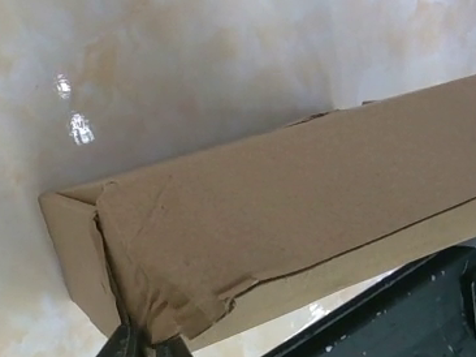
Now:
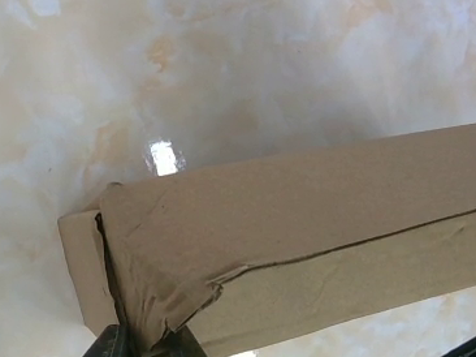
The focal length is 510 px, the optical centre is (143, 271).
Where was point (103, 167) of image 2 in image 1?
[90, 88]
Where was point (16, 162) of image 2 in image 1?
[1, 76]
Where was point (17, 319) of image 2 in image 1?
[2, 245]
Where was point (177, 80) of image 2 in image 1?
[165, 1]
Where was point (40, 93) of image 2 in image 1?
[28, 1]
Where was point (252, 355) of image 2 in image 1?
hidden
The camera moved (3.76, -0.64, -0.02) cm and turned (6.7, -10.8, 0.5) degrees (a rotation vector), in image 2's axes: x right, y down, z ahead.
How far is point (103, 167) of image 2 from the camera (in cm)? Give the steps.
Match in image 1: (90, 88)
Lens distortion: small
Corrected for the turn = (90, 88) rotated by (-6.7, 10.8, -0.5) degrees = (185, 153)
Shift in x = 185 − 103 = 82 px
Pixels from centre = 185 − 143 = 42 px
Depth = (focal length × move right − pixels from centre × move ahead) ÷ shift = (510 × 3.76 − 42 × (-0.02)) ÷ 82 = (1917.6 − (-0.84)) ÷ 82 = 1918.44 ÷ 82 = 23.4 cm
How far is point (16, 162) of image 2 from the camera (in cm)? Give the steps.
Match in image 1: (1, 76)
Lens distortion: small
Corrected for the turn = (1, 76) rotated by (-6.7, 10.8, -0.5) degrees = (102, 148)
Shift in x = 102 − 16 = 86 px
Pixels from centre = 102 − 143 = -41 px
Depth = (focal length × move right − pixels from centre × move ahead) ÷ shift = (510 × 3.76 − (-41) × (-0.02)) ÷ 86 = (1917.6 − 0.82) ÷ 86 = 1916.78 ÷ 86 = 22.3 cm
